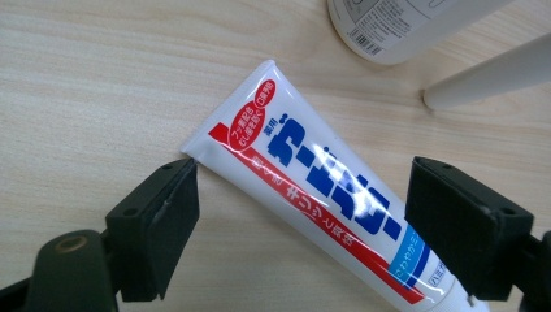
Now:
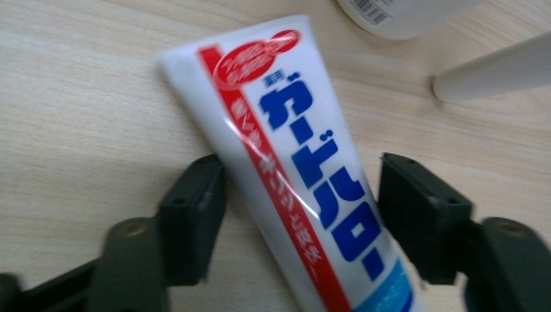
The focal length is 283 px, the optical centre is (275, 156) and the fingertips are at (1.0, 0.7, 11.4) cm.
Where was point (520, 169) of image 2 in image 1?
[505, 161]
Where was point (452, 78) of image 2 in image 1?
[439, 90]
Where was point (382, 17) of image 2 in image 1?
[378, 50]
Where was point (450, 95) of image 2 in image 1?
[438, 104]
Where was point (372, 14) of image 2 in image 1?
[370, 48]
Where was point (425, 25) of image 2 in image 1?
[412, 53]
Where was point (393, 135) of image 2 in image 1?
[395, 139]
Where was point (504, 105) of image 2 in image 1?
[485, 109]
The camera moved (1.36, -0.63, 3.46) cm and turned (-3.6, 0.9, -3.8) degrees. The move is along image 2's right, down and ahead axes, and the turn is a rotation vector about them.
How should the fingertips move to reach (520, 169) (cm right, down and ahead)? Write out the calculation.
Match in image 1: (505, 161)
Lens distortion: small
Without the rotation = (505, 161) rotated by (3.6, -0.9, 3.8) degrees = (497, 158)
Disparity in x = 497 - 520 = -23 px
Pixels from centre = 497 - 275 = 222 px
Depth = (focal length * move right - pixels from centre * move ahead) / disparity = (283 * 1.36 - 222 * 3.46) / (-23) = (384.88 - 768.12) / (-23) = -383.24 / (-23) = 16.7 cm
Right of the camera = (x - centre x) * depth / focal length = (520 - 275) * 16.7 / 283 = 14.5 cm
Down from the camera = (y - centre y) * depth / focal length = (169 - 156) * 16.7 / 283 = 0.8 cm
From the fingertips = (right, down, depth) - fingertips = (14.5, 0.8, 16.7) - (1.0, 0.7, 11.4) = (13.5, 0.1, 5.3) cm
Would the fingertips close on that exact spot? no
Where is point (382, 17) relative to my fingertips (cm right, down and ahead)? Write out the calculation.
Match in image 1: (378, 50)
Lens distortion: small
Without the rotation = (378, 50) rotated by (3.6, -0.9, 3.8) degrees = (383, 37)
Disparity in y = 37 - 17 = 20 px
Pixels from centre = 37 - 156 = -119 px
Depth = (focal length * move down - pixels from centre * move ahead) / disparity = (283 * (-0.63) - (-119) * 3.46) / 20 = (-178.29 - (-411.74)) / 20 = 233.45 / 20 = 11.7 cm
Right of the camera = (x - centre x) * depth / focal length = (382 - 275) * 11.7 / 283 = 4.4 cm
Down from the camera = (y - centre y) * depth / focal length = (17 - 156) * 11.7 / 283 = -5.7 cm
From the fingertips = (right, down, depth) - fingertips = (4.4, -5.7, 11.7) - (1.0, 0.7, 11.4) = (3.4, -6.4, 0.3) cm
Would the fingertips close on that exact spot? no
